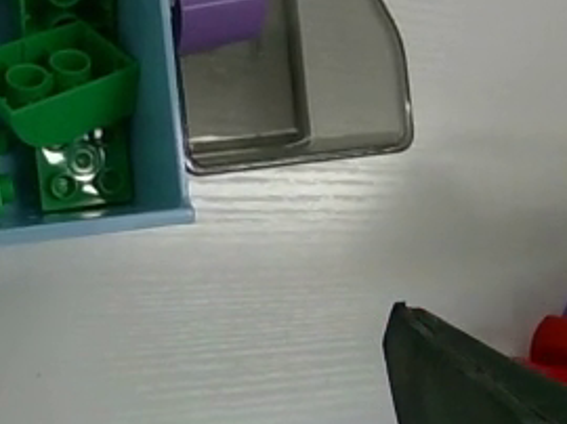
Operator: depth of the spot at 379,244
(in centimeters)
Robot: 34.5
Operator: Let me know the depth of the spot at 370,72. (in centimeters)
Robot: 34.3
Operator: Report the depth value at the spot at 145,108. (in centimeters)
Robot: 25.4
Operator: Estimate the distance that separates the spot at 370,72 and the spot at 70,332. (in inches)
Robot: 6.3
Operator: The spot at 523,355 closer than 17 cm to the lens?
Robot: no
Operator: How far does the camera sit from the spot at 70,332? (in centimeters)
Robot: 29.3
